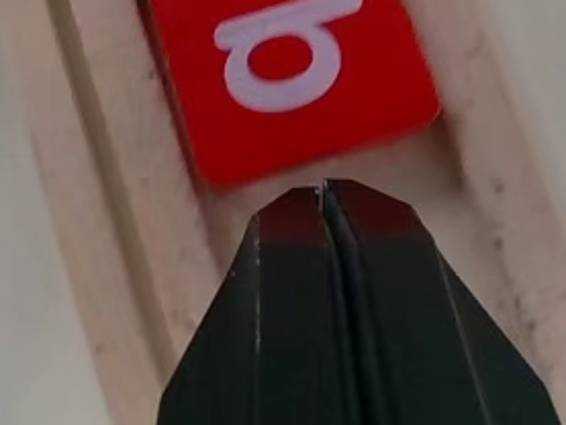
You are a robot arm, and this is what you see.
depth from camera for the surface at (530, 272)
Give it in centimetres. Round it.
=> 10cm
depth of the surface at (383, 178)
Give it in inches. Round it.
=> 4in
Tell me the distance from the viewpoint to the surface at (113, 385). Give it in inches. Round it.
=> 4in
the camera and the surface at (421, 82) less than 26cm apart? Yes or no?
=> Yes
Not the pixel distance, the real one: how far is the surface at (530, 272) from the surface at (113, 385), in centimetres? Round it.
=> 6cm
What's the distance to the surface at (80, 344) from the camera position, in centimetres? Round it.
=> 11cm
